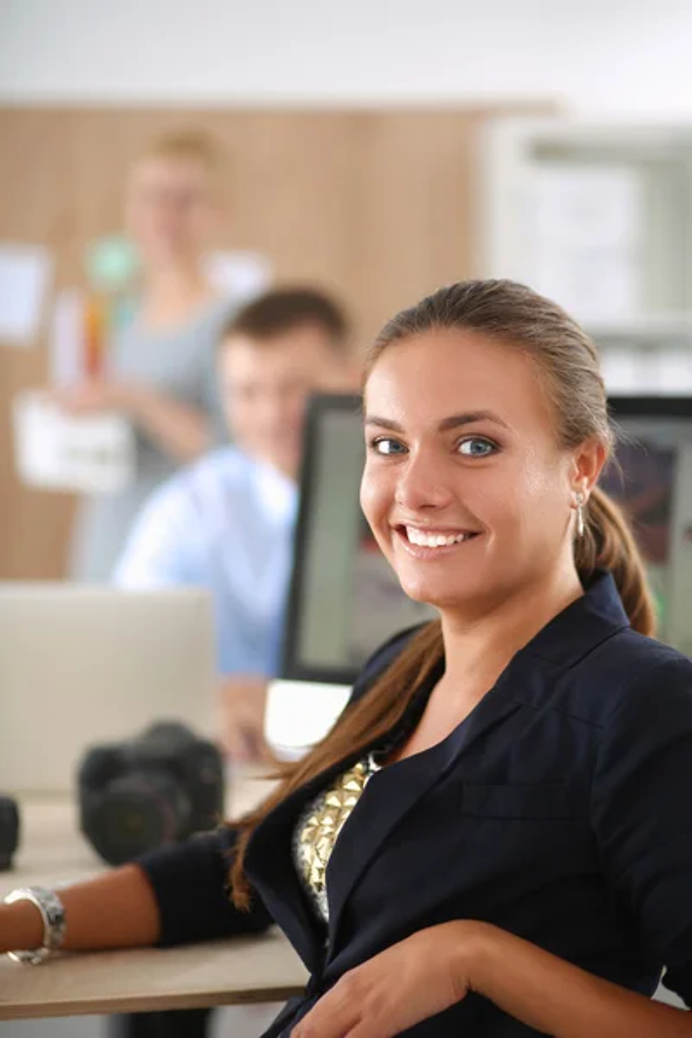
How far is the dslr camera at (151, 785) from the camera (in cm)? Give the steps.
Edges: (78, 818), (224, 762)
Real span: about 16.1 cm
Span in pixels = sqrt((224 - 78)^2 + (818 - 762)^2) = 156 px
Focal length: about 2530 px
Distance = focal length * real span / span in pixels = 2530 * 16.1 / 156 = 261.1 cm
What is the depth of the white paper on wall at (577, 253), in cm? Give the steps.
Edges: (584, 165), (584, 324)
Real span: about 29.7 cm
Span in pixels = 324 - 165 = 159 px
Distance = focal length * real span / span in pixels = 2530 * 29.7 / 159 = 472.6 cm
